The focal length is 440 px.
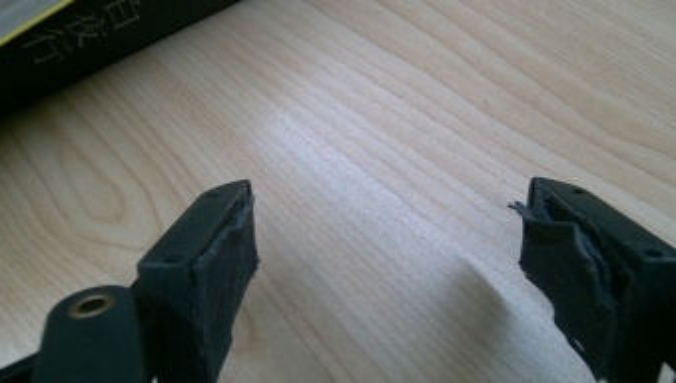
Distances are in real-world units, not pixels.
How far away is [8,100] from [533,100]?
16.2 cm

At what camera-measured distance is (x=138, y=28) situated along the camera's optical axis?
0.136 meters

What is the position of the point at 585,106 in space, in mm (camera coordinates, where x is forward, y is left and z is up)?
(144, -85, 29)

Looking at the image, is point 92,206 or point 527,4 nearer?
point 92,206

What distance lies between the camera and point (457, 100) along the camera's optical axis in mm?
142

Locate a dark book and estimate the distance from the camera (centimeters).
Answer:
[82,30], 12.4 centimeters

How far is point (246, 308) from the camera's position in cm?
10.8

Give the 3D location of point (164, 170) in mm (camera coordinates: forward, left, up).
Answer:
(125, 49, 6)

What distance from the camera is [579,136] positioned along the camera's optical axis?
0.137 m

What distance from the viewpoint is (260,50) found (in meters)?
0.149

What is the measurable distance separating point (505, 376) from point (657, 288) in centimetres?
5.2

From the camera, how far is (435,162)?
0.428ft

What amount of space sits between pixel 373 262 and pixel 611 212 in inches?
2.28

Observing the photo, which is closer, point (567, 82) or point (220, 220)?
point (220, 220)

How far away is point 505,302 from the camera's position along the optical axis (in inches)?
4.38

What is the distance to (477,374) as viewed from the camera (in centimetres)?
10.3

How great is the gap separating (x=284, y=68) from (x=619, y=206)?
0.114m

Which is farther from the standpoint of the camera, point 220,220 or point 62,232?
point 62,232
